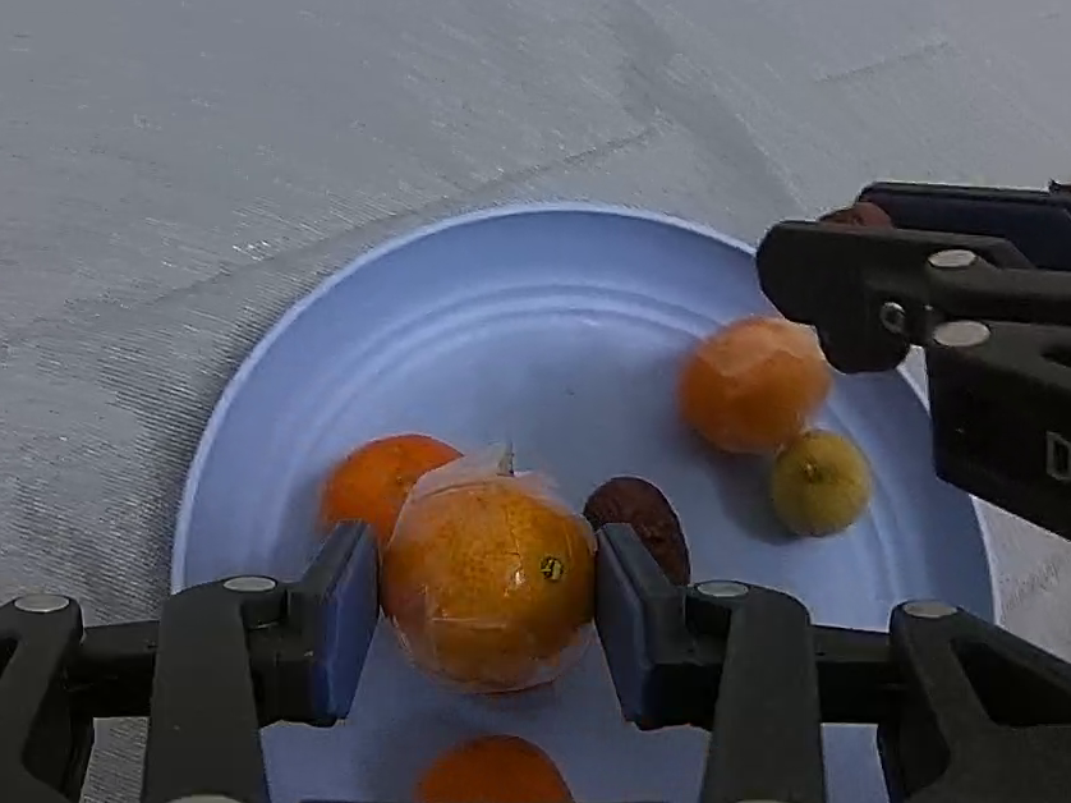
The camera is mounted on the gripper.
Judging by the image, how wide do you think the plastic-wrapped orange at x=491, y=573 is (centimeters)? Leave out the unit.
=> 3.7
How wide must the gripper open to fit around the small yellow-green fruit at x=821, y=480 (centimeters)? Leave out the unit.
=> 2.8
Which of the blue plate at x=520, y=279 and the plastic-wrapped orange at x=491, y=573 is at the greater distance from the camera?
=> blue plate
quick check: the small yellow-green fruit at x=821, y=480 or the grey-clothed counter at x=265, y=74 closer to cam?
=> small yellow-green fruit
